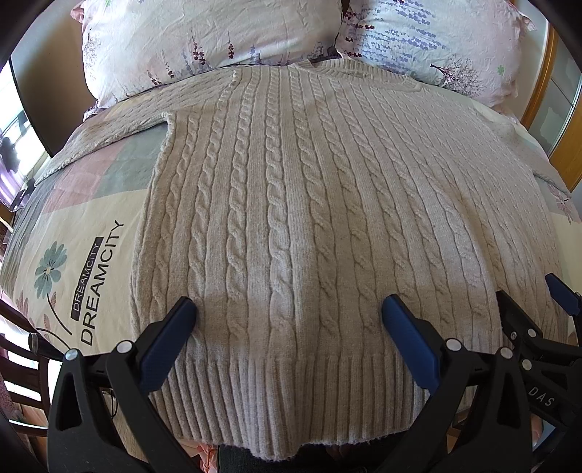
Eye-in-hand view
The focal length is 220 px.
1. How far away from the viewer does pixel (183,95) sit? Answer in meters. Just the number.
0.247
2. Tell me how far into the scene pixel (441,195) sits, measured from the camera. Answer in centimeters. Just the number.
14.5
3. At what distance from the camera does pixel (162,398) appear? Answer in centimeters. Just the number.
8.2
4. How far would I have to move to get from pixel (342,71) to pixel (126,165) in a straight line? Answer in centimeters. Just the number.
33.9
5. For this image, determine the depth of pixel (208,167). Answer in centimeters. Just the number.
15.7
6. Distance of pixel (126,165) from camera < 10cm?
No
